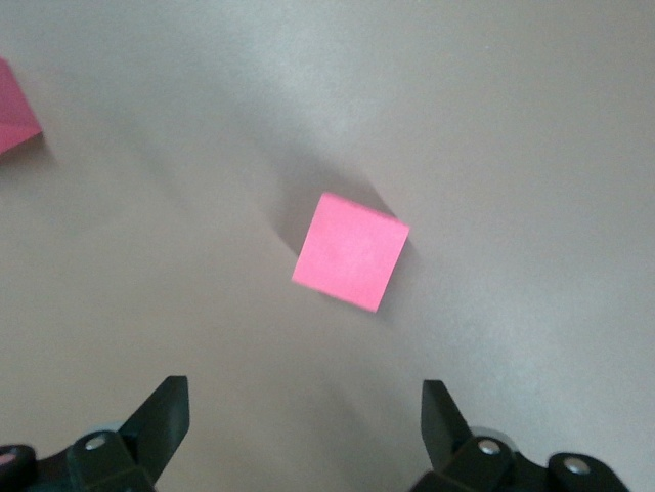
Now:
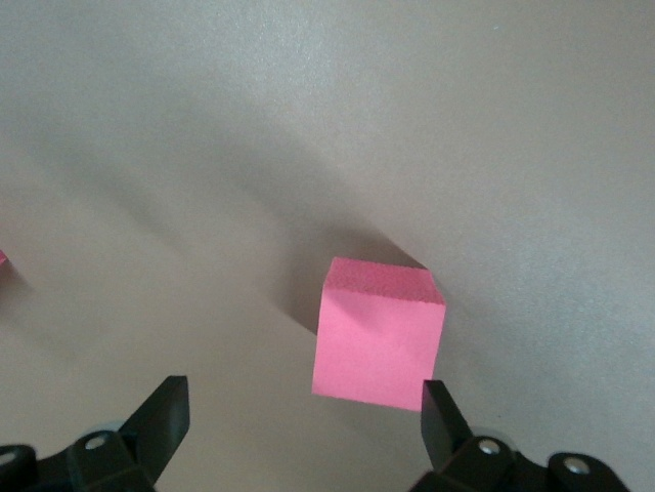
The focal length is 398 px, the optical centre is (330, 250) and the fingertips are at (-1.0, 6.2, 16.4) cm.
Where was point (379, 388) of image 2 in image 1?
[345, 284]
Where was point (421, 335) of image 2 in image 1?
[385, 248]
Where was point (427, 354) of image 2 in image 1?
[388, 262]
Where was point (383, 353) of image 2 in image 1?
[354, 257]
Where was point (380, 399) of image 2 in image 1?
[345, 293]
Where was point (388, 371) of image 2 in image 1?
[356, 272]
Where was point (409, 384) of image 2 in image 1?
[371, 286]
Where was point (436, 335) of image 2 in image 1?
[397, 250]
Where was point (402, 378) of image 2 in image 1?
[366, 279]
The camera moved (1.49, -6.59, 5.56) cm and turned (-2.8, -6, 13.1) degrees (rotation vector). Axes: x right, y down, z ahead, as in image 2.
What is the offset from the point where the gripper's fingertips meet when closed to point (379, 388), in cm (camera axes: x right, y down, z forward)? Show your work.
In image 1: (345, 284)
Lens distortion: small
With the camera's turn undone = (345, 284) rotated by (2.8, 6, -13.1) degrees = (392, 256)
Parallax in y = 256 − 388 = -132 px
Pixels from centre = 256 − 250 = 6 px
Depth = (focal length × move down − pixels from centre × move ahead) / parallax = (398 × (-6.59) − 6 × 5.56) / (-132) = (-2622.82 − 33.36) / (-132) = -2656.18 / (-132) = 20.1 cm
Right of the camera = (x − centre x) × depth / focal length = (379 − 330) × 20.1 / 398 = 2.5 cm
Down from the camera = (y − centre y) × depth / focal length = (388 − 250) × 20.1 / 398 = 7.0 cm
Offset = (right, down, depth) − fingertips = (2.5, 7.0, 20.1) − (-1.0, 6.2, 16.4) = (3.5, 0.8, 3.7) cm
Between the fingers? no
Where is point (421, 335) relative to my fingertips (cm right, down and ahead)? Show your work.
In image 1: (385, 248)
Lens distortion: small
With the camera's turn undone = (385, 248) rotated by (2.8, 6, -13.1) degrees = (424, 211)
Parallax in y = 211 − 335 = -124 px
Pixels from centre = 211 − 250 = -39 px
Depth = (focal length × move down − pixels from centre × move ahead) / parallax = (398 × (-6.59) − (-39) × 5.56) / (-124) = (-2622.82 − (-216.84)) / (-124) = -2405.98 / (-124) = 19.4 cm
Right of the camera = (x − centre x) × depth / focal length = (421 − 330) × 19.4 / 398 = 4.4 cm
Down from the camera = (y − centre y) × depth / focal length = (335 − 250) × 19.4 / 398 = 4.1 cm
Offset = (right, down, depth) − fingertips = (4.4, 4.1, 19.4) − (-1.0, 6.2, 16.4) = (5.4, -2.1, 3.0) cm
Between the fingers? no
